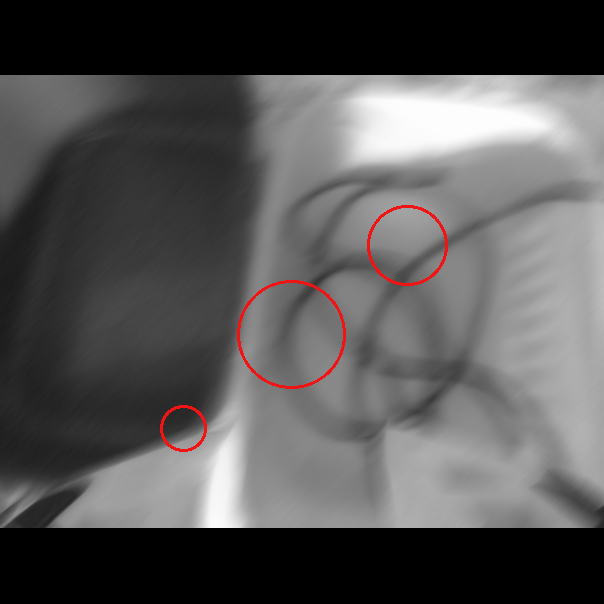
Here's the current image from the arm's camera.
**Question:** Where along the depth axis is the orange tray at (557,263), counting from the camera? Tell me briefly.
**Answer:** Roughly 7.7 inches.

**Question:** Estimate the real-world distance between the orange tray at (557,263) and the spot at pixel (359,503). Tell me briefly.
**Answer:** Somewhere around 6.6 inches.

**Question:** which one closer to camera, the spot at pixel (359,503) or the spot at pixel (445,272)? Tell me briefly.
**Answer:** It looks like the spot at pixel (359,503) is nearer.

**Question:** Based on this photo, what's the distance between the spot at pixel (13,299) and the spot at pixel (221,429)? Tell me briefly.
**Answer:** I get 8.7 inches.

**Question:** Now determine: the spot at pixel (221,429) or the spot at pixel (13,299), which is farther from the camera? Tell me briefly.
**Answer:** I'd go with the spot at pixel (13,299).

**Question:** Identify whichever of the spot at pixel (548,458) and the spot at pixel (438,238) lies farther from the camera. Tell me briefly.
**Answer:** That would be the spot at pixel (438,238).

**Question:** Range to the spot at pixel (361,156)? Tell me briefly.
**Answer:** Estimated at 9.6 inches.

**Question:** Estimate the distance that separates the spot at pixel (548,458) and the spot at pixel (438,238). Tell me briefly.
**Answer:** ~5.5 inches

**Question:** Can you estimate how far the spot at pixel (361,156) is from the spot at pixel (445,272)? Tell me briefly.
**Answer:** I'd say 3.7 inches.

